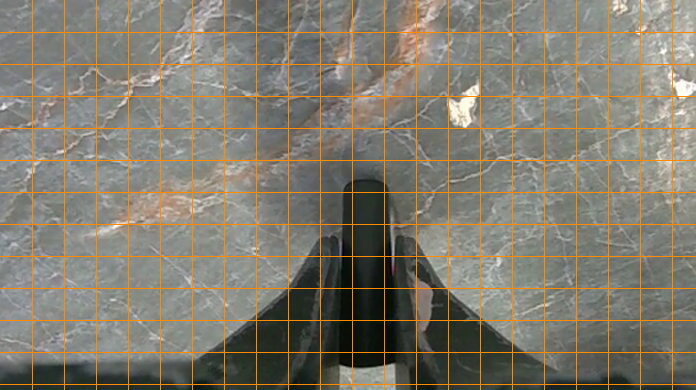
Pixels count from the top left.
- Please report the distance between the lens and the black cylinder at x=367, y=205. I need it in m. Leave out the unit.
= 0.142
